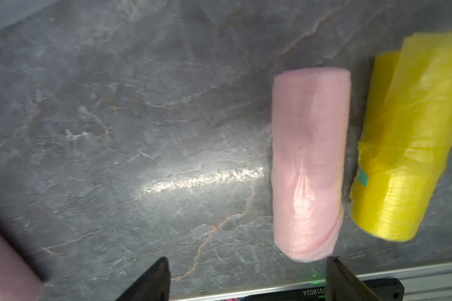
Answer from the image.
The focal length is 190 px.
the pink cylindrical plastic trash-bag roll near 310,92 in-plane TCP correction: Right 3.7 cm / up 7.3 cm.
the yellow roll near 426,79 in-plane TCP correction: Right 10.0 cm / up 8.0 cm.
